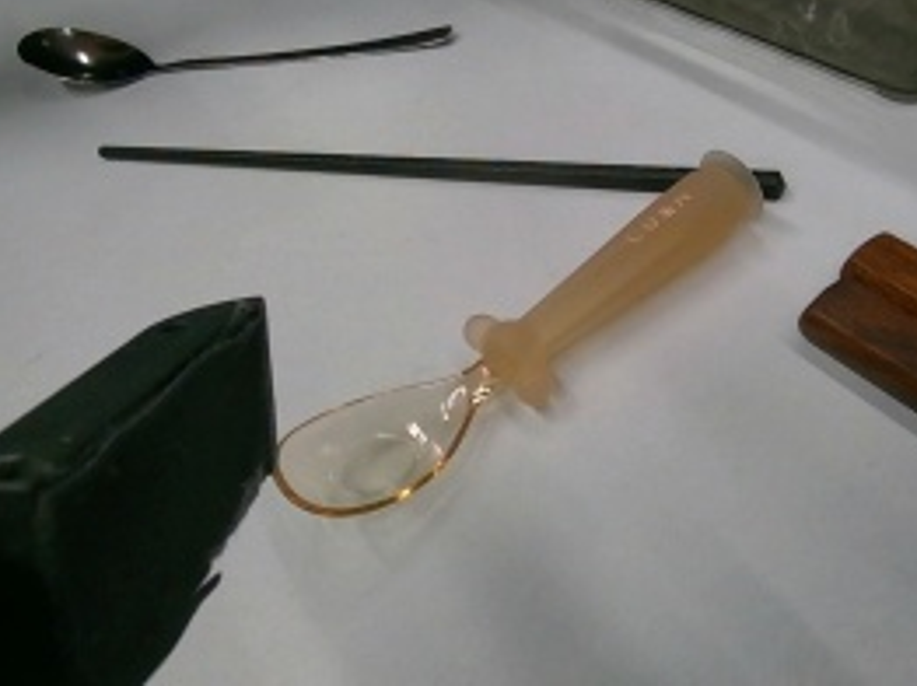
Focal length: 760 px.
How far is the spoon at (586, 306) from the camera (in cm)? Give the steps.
True size ≈ 12.8 cm
Opposite edges: (292, 502), (759, 192)
Apparent size = √((759 - 292)² + (502 - 192)²) = 561 px
Distance from the camera = focal length × true size / apparent size = 760 × 12.8 / 561 = 17.3 cm
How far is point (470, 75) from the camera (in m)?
0.272
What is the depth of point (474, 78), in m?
0.270
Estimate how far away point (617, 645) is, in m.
0.131
